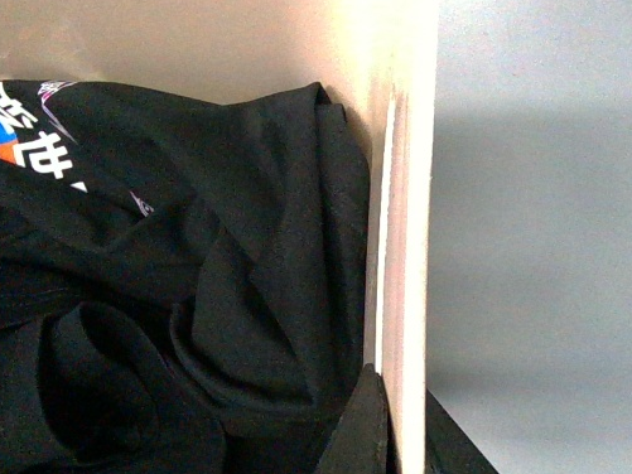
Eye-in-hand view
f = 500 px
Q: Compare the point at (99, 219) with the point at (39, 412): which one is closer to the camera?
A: the point at (39, 412)
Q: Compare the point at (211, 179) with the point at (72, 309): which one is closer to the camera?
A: the point at (211, 179)
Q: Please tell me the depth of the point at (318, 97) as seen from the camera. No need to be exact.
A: 222 mm
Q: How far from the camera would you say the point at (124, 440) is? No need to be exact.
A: 244 mm
